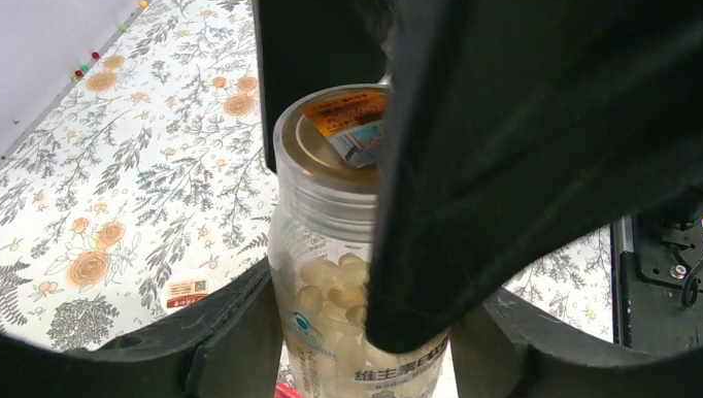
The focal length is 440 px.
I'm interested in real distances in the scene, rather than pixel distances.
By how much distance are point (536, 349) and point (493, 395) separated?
0.076 feet

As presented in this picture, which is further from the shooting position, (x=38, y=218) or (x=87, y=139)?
(x=87, y=139)

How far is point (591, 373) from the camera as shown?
0.156 feet

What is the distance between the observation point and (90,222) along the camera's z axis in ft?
1.631

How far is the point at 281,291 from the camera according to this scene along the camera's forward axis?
0.108 metres

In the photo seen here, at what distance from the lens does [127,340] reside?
0.248ft

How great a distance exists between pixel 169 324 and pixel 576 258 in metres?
0.456

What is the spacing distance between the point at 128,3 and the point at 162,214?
43.1 centimetres

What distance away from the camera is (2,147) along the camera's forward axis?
1.864 ft

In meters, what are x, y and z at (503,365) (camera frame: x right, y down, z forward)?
(0.028, 0.031, 0.079)

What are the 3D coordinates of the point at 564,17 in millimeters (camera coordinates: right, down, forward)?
(20, -17, 41)

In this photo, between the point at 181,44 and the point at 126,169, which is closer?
the point at 126,169

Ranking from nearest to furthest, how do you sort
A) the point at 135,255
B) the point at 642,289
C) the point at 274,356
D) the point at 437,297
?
the point at 437,297, the point at 274,356, the point at 642,289, the point at 135,255

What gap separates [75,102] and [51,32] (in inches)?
3.91

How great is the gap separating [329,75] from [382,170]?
0.264 ft

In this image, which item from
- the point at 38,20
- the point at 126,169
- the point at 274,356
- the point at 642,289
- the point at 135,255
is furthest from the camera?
the point at 38,20

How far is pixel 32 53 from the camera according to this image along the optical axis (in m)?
0.588

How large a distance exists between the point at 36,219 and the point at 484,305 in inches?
21.79

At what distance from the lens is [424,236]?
6.1 centimetres

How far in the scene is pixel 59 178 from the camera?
53.2cm

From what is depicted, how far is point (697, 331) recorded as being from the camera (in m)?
0.396

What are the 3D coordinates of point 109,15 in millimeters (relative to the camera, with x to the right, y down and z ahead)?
(-370, -281, 698)

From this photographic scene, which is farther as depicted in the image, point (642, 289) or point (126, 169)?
point (126, 169)
